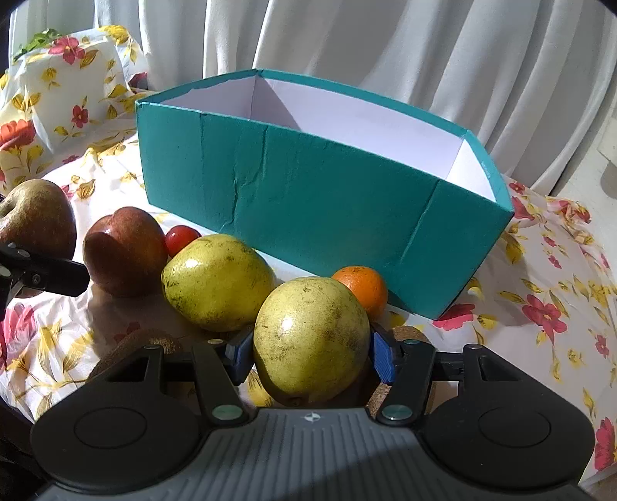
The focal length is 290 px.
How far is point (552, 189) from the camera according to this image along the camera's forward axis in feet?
1.66

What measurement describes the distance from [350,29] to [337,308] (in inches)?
19.94

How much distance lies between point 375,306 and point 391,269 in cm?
3.2

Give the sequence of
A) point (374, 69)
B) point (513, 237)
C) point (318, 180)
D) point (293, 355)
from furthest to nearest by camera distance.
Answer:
point (374, 69) → point (513, 237) → point (318, 180) → point (293, 355)

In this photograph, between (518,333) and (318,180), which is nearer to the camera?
(318,180)

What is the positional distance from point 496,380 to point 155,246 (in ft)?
0.61

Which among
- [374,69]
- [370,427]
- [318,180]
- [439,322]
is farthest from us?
[374,69]

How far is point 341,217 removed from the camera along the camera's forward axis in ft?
0.59

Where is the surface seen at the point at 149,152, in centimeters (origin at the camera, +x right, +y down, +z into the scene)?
(-13.4, -8.8, 19.8)

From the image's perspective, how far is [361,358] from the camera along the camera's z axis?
114mm

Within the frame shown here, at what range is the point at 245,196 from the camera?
0.19 m

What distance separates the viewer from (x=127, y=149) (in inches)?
12.85

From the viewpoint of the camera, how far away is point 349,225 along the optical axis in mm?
180

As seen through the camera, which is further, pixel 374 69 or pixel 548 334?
pixel 374 69

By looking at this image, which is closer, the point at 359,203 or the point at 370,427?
the point at 370,427

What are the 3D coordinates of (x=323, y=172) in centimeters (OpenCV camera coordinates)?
(0.7, -5.1, 16.2)

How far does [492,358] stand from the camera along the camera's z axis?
7.4 centimetres

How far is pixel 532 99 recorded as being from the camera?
37.0 cm

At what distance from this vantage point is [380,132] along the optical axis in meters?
0.32

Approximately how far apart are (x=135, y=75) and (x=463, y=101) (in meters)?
0.66

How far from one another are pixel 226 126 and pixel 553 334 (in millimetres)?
361

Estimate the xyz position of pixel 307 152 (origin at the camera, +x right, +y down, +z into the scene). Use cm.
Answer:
(-0.3, -6.1, 15.6)

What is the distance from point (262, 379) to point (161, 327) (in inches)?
3.79
